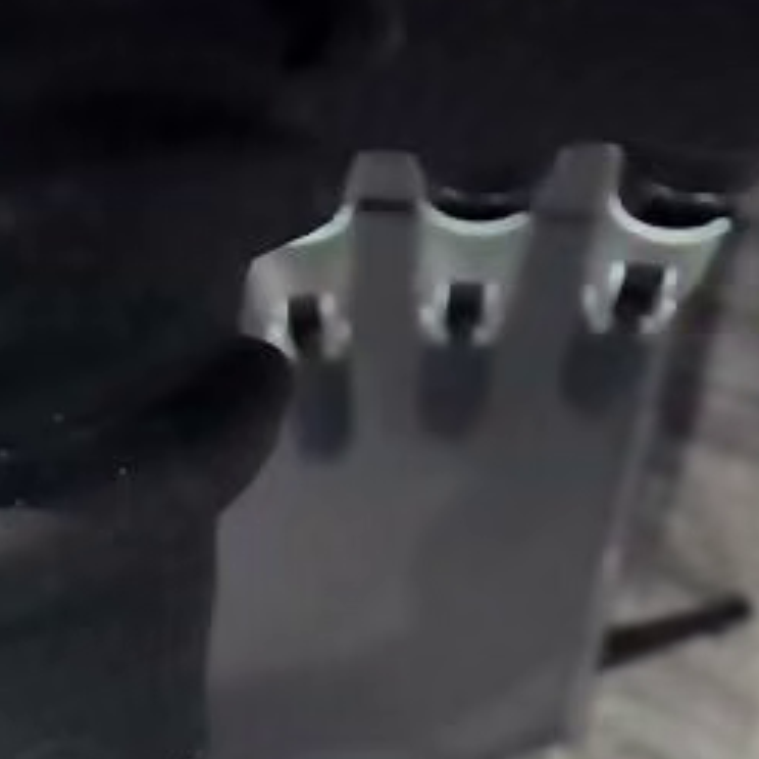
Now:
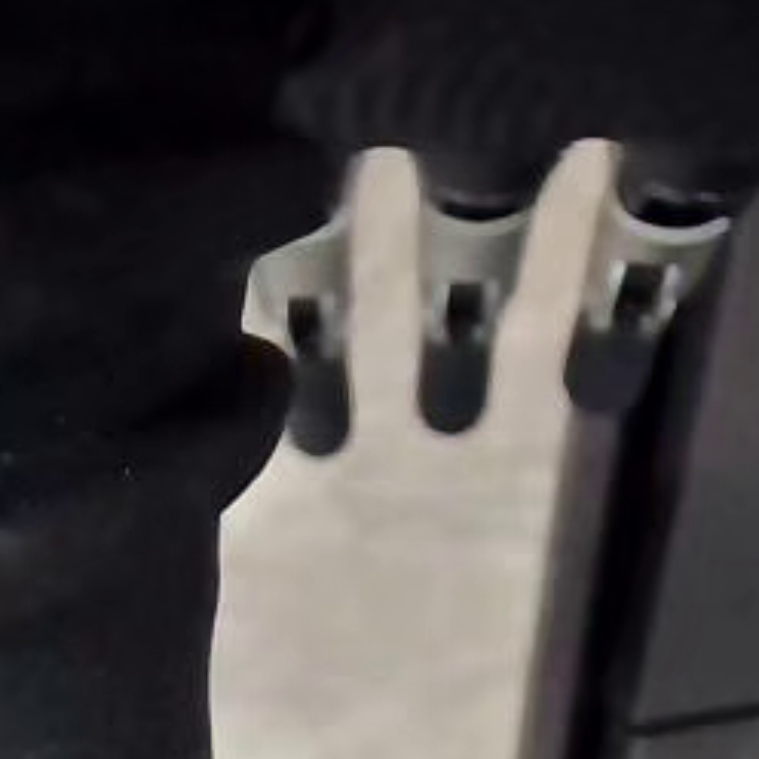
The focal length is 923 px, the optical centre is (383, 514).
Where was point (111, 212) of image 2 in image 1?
on the gripper
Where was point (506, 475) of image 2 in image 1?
out of view
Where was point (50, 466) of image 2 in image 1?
on the gripper
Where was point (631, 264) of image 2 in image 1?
on the gripper
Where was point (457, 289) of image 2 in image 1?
on the gripper
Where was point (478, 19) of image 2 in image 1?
on the gripper
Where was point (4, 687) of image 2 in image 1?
on the gripper
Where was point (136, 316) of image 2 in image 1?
on the gripper
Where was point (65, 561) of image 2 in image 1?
on the gripper
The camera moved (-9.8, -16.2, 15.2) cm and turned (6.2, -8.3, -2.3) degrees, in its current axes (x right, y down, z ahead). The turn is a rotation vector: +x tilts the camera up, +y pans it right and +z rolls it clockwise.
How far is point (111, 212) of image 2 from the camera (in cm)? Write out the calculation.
In image 1: it moves with the camera, so can't triangulate
Depth by eye ≈ 4.9 cm
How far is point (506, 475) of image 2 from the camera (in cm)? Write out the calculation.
In image 1: out of view, so can't triangulate
Depth by eye ≈ 23.6 cm
